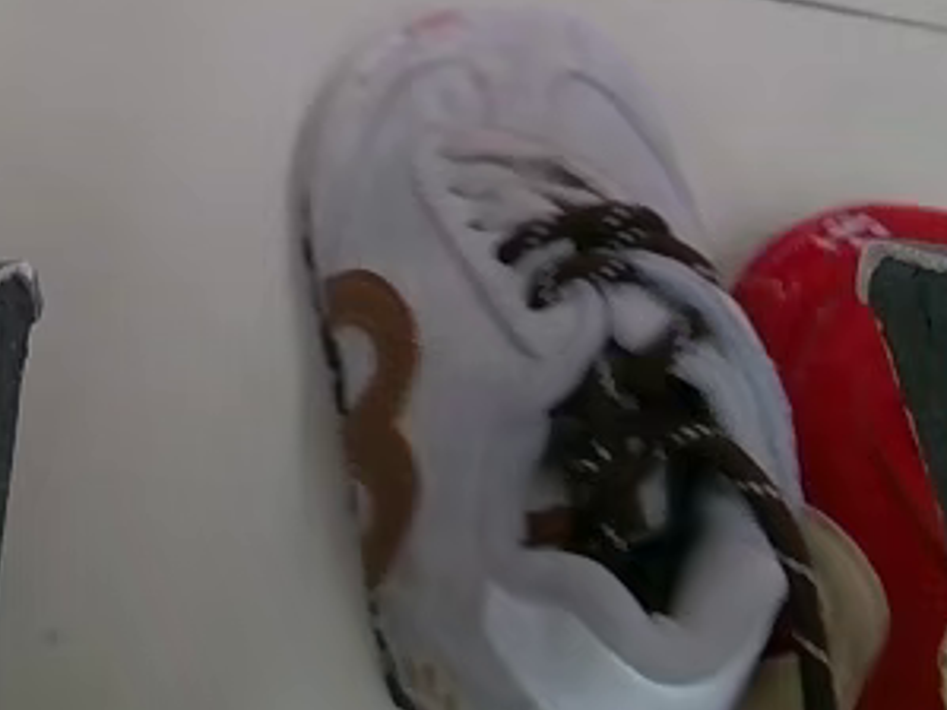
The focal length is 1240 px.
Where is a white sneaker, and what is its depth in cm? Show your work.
Position in the image: (559, 397)
Endpoints: (346, 443), (770, 366)
Apparent span = sqrt((770 - 346)^2 + (443 - 366)^2) = 431 px
Physical span ≈ 6.5 cm
Distance from the camera = focal length * physical span / apparent span = 1240 * 6.5 / 431 = 18.7 cm
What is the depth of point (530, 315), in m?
0.187
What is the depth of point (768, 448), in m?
0.177
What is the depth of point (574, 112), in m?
0.239
